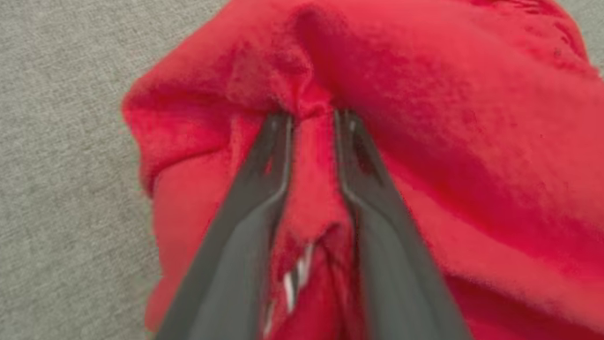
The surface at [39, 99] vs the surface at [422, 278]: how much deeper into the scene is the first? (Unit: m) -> 0.071m.
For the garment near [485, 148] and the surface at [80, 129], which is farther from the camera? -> The surface at [80, 129].
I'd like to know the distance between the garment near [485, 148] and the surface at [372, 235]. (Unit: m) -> 0.036m.
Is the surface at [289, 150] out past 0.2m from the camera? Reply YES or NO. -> NO.
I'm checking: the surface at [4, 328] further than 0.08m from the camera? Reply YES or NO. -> YES.
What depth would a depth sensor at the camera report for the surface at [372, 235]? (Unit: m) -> 0.078m.
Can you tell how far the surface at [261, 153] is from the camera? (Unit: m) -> 0.093m.
